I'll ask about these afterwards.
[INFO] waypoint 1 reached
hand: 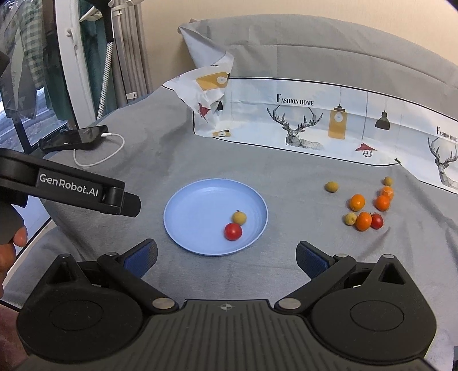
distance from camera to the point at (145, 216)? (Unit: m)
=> Roughly 0.419 m from the viewpoint.
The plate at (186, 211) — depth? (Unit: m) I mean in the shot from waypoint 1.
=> Around 0.423 m.
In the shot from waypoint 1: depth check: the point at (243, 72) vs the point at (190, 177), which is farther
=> The point at (243, 72) is deeper.
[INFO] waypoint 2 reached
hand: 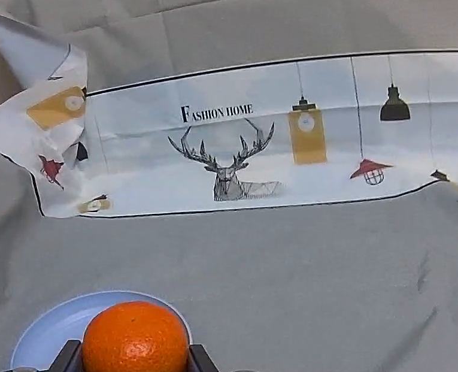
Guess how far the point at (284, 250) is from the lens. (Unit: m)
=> Roughly 0.599 m.
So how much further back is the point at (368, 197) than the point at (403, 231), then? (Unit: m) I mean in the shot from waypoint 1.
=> That's about 0.093 m.
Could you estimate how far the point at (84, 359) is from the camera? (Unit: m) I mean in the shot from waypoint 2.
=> It's roughly 0.115 m from the lens.
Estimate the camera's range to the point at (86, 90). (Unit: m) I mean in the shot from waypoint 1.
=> 0.847 m from the camera.
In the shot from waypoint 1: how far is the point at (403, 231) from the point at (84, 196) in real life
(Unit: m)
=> It's about 0.535 m.
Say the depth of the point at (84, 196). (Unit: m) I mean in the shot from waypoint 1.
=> Looks like 0.109 m.
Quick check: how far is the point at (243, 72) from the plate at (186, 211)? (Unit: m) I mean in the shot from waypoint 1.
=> Around 0.525 m, point to point.
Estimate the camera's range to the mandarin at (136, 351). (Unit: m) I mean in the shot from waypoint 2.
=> It's about 0.113 m away.
